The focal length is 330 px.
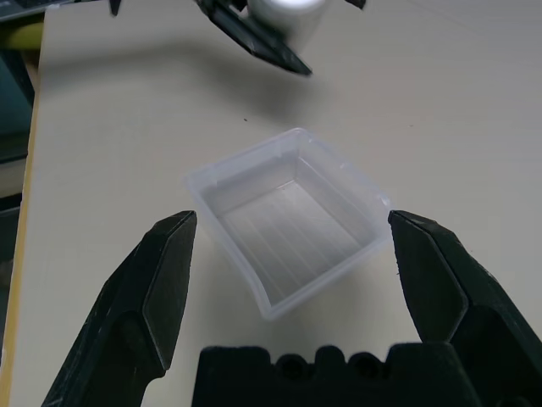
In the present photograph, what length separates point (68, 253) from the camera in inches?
8.62

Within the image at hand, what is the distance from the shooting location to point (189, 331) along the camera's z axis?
18.5cm

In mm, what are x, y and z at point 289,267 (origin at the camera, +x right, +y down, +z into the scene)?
(15, 41, 212)

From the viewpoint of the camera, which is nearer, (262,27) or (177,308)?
(177,308)

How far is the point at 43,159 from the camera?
0.29 m

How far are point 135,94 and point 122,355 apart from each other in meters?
0.35

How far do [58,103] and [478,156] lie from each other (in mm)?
410

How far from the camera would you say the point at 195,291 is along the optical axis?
7.94 inches

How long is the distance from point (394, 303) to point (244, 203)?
0.395 ft

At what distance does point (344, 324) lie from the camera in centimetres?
18.6

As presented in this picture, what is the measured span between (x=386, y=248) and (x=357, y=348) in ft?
0.23

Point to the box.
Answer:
(288, 217)

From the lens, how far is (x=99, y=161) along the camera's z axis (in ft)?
0.94

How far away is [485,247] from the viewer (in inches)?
8.42

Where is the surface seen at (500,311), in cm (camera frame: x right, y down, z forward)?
(5.1, 2.4, 7.3)

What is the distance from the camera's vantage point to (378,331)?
7.21 inches

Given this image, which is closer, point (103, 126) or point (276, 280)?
point (276, 280)

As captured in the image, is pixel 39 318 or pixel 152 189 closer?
pixel 39 318
